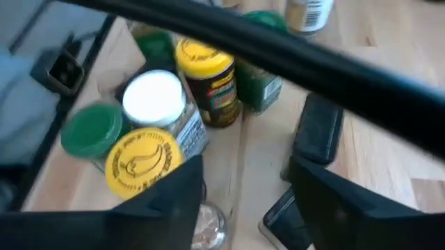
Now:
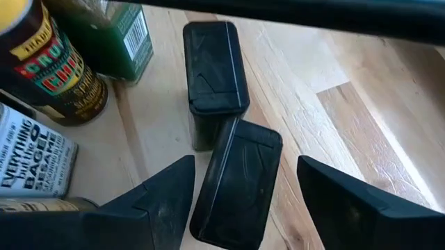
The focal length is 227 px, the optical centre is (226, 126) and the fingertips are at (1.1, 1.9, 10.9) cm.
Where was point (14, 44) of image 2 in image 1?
[215, 80]
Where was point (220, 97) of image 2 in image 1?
[314, 147]
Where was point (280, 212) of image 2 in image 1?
out of view
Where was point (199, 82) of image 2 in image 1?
[305, 133]
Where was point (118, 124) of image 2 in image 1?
[237, 137]
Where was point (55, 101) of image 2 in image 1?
[213, 111]
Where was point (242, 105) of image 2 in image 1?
[329, 159]
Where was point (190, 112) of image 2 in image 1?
[290, 149]
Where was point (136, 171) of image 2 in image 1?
[236, 175]
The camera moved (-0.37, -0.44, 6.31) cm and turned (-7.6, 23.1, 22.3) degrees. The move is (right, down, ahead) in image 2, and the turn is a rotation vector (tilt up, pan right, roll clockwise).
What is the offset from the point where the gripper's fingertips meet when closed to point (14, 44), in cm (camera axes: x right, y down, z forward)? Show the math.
Same point in image 1: (215, 80)
Lens distortion: small
Without the rotation = (215, 80) rotated by (7.6, -23.1, -22.3) degrees = (89, 69)
Shift in x = 89 − 14 = 75 px
Pixels from centre = 89 − 226 = -137 px
Depth = (focal length × move right − pixels from centre × move ahead) / shift = (227 × (-0.37) − (-137) × 6.31) / 75 = (-83.99 − (-864.47)) / 75 = 780.48 / 75 = 10.4 cm
Right of the camera ≈ -9.9 cm
Down from the camera ≈ -3.8 cm
Offset = (right, down, depth) − fingertips = (-9.9, -3.8, 10.4) − (1.1, 1.9, 10.9) = (-11.0, -5.7, -0.5) cm
Between the fingers? no
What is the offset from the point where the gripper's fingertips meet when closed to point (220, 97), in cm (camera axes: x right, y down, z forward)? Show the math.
Same point in image 1: (314, 147)
Lens distortion: small
Without the rotation = (314, 147) rotated by (7.6, -23.1, -22.3) degrees = (216, 101)
Shift in x = 216 − 220 = -4 px, too small to triangulate
Depth by eye ≈ 11.4 cm
Right of the camera = (x − centre x) × depth / focal length = (220 − 226) × 11.4 / 227 = -0.3 cm
Down from the camera = (y − centre y) × depth / focal length = (97 − 126) × 11.4 / 227 = -1.5 cm
Offset = (right, down, depth) − fingertips = (-0.3, -1.5, 11.4) − (1.1, 1.9, 10.9) = (-1.4, -3.4, 0.5) cm
Between the fingers? no
